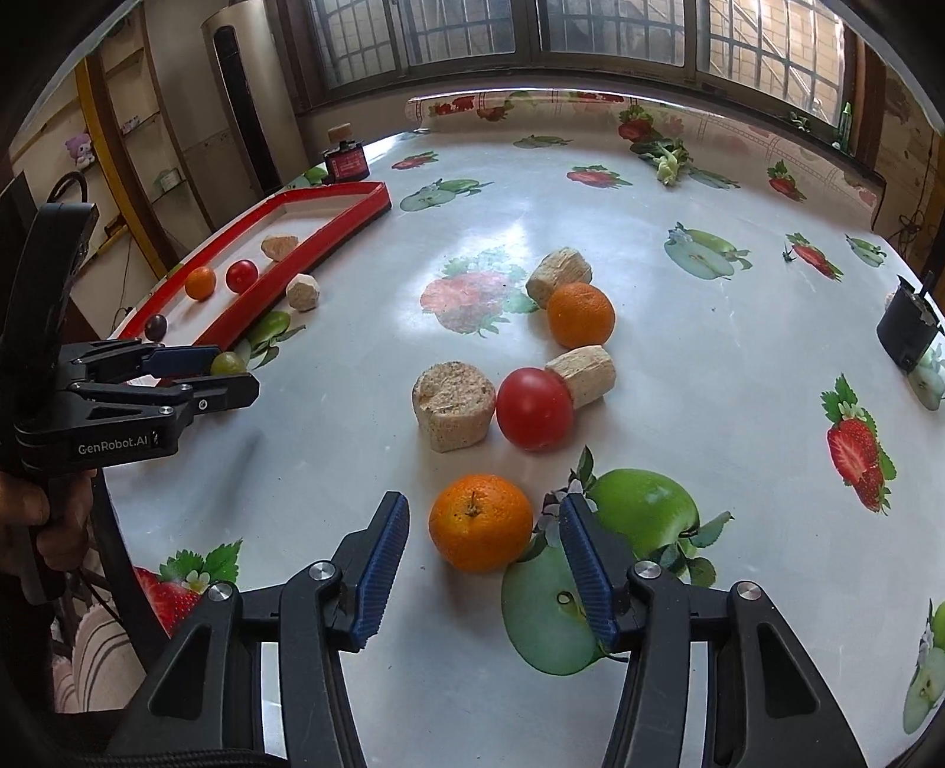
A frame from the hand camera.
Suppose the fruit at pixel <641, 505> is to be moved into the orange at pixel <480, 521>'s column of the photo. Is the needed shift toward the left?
yes
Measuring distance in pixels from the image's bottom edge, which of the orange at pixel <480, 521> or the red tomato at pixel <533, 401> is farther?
the red tomato
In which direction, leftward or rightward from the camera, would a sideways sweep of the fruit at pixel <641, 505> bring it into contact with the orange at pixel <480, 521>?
leftward
